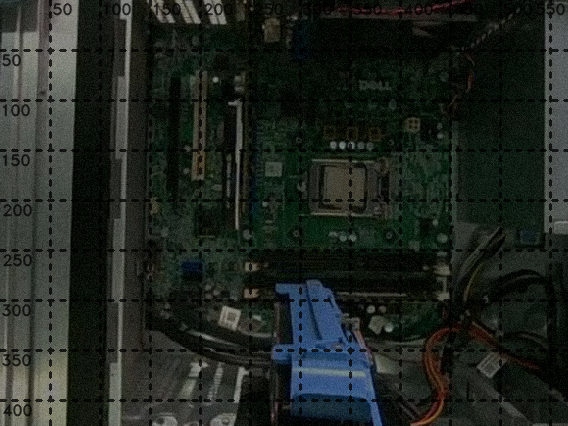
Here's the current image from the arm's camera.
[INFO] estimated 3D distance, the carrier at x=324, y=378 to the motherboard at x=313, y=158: 33.3 centimetres.
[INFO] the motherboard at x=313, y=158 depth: 44.5 centimetres.
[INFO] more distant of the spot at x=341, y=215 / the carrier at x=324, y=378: The spot at x=341, y=215.
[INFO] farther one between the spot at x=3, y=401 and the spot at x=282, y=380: The spot at x=3, y=401.
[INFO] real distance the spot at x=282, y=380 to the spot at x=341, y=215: 32.1 centimetres.
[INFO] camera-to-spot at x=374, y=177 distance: 44.0 centimetres.
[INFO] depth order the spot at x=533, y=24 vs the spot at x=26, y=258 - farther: The spot at x=26, y=258.
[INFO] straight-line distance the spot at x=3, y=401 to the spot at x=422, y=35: 43.2 centimetres.
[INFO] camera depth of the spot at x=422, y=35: 34.0 centimetres.
